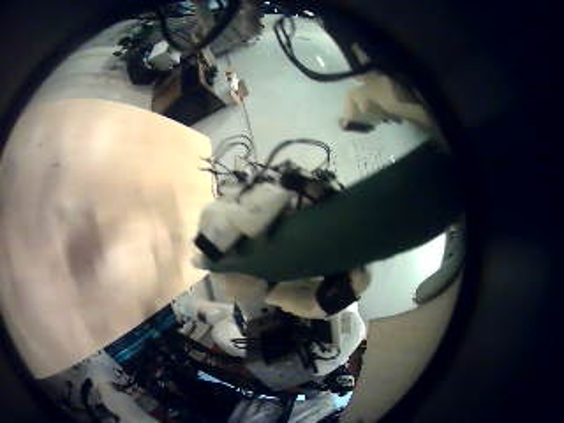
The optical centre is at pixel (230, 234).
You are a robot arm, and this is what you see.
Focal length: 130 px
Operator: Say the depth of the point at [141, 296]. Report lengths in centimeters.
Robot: I'd say 34.2 cm.
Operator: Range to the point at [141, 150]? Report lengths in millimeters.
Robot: 350 mm.
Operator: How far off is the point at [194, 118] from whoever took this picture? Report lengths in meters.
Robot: Its depth is about 1.107 m.
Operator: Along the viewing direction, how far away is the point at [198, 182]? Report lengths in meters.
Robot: 0.611 m.
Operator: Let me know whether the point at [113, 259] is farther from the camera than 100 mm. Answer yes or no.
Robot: Yes.
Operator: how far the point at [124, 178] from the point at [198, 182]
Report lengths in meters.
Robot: It's about 0.353 m.
